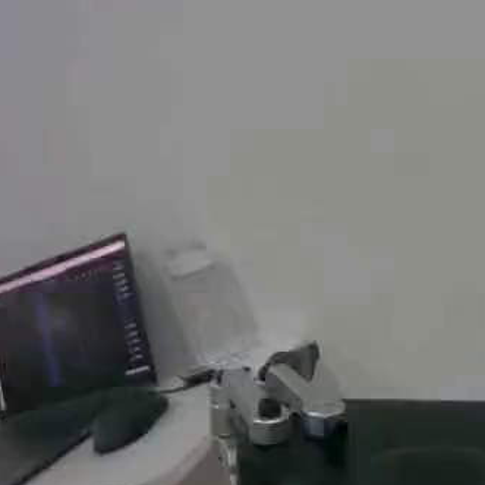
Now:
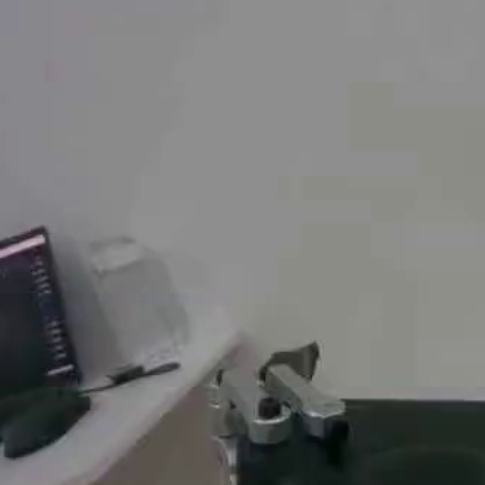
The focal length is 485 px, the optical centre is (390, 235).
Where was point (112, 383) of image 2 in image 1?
[185, 384]
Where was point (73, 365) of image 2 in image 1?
[149, 366]
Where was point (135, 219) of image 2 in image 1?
[207, 225]
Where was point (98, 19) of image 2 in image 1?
[176, 35]
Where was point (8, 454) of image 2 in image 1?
[97, 450]
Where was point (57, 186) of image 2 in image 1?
[136, 194]
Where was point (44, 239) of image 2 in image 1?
[124, 244]
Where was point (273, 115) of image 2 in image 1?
[341, 122]
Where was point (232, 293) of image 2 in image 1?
[299, 299]
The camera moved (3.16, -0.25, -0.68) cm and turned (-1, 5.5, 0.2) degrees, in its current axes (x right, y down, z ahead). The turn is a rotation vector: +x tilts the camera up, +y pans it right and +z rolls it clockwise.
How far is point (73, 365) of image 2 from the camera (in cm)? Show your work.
In image 1: (149, 366)
Lens distortion: small
Corrected for the turn = (149, 366) rotated by (1, -5.5, -0.2) degrees = (90, 365)
Parallax in x = 90 - 73 = 17 px
Pixels from centre = 90 - 390 = -300 px
Depth = (focal length * move right - pixels from centre * move ahead) / parallax = (485 * 3.16 - (-300) * (-0.68)) / 17 = (1532.6 - 204) / 17 = 1328.6 / 17 = 78.2 cm
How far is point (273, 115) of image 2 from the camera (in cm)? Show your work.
In image 1: (341, 122)
Lens distortion: small
Corrected for the turn = (341, 122) rotated by (1, -5.5, -0.2) degrees = (293, 112)
Parallax in x = 293 - 273 = 20 px
Pixels from centre = 293 - 390 = -97 px
Depth = (focal length * move right - pixels from centre * move ahead) / parallax = (485 * 3.16 - (-97) * (-0.68)) / 20 = (1532.6 - 65.96) / 20 = 1466.64 / 20 = 73.3 cm
